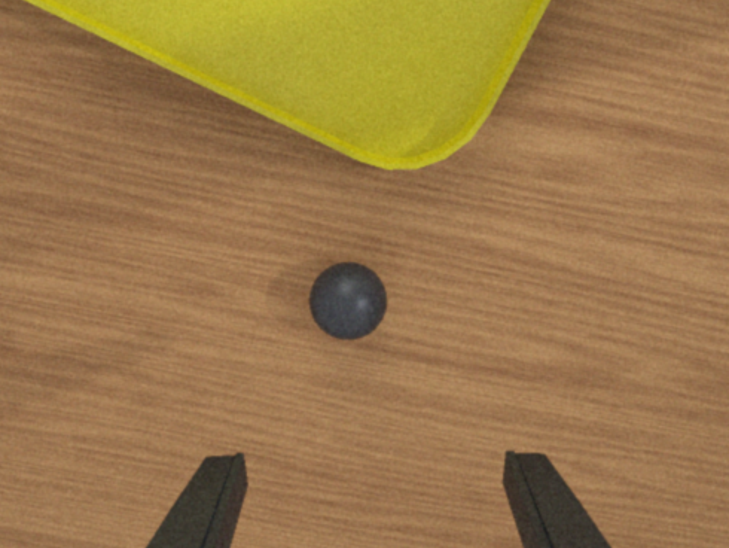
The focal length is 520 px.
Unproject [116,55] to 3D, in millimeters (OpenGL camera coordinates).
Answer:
(-116, 102, -245)

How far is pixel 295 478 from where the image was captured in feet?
1.08

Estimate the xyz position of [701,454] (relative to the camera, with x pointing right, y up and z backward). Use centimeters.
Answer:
(20.2, -10.8, -31.2)

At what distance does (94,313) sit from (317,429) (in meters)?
0.14

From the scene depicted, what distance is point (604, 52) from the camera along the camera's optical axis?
0.781 feet

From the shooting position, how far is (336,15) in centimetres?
23.3

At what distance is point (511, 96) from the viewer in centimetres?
24.6

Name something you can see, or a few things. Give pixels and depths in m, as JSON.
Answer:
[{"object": "ball", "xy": [348, 301], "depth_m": 0.243}]

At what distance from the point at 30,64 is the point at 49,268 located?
0.10 meters

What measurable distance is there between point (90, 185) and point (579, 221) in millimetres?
250

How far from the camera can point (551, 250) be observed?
27.1 centimetres

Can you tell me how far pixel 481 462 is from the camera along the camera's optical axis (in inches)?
12.56

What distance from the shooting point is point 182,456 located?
325 mm

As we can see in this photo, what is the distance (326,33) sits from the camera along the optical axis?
0.24 metres
